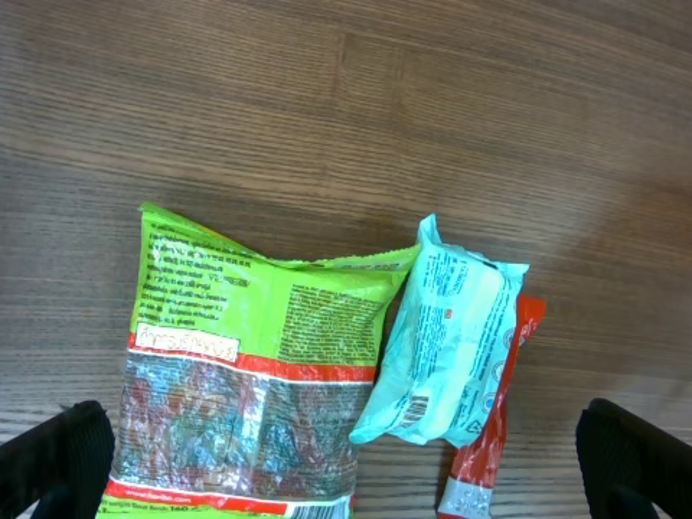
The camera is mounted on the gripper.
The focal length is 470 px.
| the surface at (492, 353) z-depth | 25.6 centimetres. |
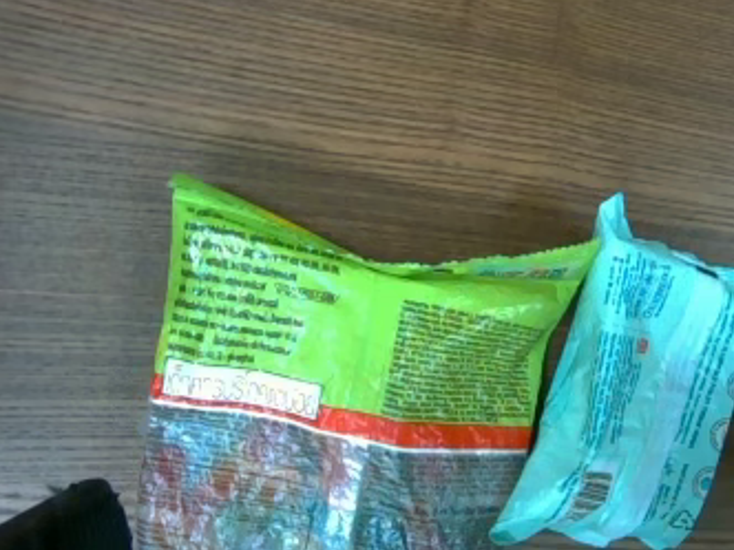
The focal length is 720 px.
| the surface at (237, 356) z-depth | 23.7 centimetres. |
